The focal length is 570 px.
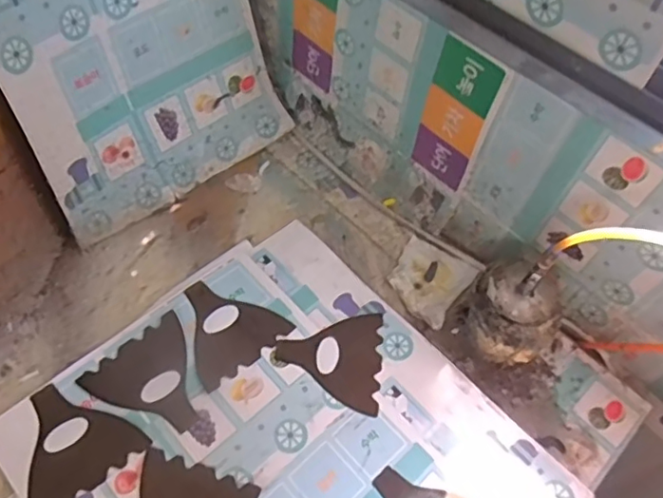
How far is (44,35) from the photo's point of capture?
2.073ft

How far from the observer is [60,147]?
701 mm

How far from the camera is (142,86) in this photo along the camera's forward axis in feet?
2.505

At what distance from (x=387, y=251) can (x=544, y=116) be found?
29.9 cm

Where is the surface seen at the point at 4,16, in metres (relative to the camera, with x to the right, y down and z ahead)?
(-0.335, -0.237, 0.586)

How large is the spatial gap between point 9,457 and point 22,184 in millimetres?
316

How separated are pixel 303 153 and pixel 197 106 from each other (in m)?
0.179

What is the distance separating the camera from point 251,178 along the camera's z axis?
2.905ft

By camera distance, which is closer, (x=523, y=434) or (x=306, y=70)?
(x=523, y=434)

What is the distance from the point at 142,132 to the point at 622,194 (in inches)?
23.75

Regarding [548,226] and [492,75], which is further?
[548,226]

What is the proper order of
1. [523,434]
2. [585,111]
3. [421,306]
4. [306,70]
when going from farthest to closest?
[306,70], [421,306], [523,434], [585,111]

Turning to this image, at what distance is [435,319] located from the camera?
0.767 meters

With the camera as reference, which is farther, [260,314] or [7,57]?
[260,314]

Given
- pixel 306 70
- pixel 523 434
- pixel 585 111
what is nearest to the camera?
pixel 585 111

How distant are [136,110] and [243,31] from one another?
0.655ft

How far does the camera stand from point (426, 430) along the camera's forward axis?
697mm

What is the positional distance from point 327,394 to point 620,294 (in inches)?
14.64

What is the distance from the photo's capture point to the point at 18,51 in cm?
61.2

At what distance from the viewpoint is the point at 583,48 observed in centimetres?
53.8

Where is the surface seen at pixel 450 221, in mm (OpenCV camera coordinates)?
(171, -39, 825)

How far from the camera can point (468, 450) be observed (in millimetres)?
684

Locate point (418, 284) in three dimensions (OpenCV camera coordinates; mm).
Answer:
(121, 49, 796)
